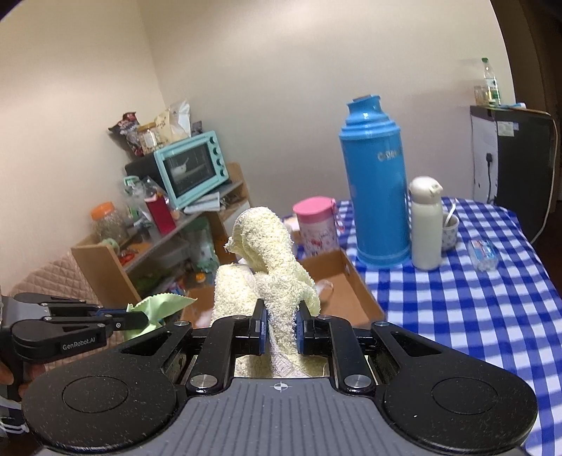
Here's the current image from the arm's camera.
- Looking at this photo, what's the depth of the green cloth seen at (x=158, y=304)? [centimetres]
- Approximately 24.5 cm
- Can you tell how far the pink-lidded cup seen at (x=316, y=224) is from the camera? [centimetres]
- Approximately 56.8 cm
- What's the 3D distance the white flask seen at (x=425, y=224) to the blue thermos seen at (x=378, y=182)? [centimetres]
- Approximately 12.4 cm
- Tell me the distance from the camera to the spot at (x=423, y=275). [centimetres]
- Approximately 47.8 cm
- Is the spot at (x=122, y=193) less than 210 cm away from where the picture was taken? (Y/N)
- Y
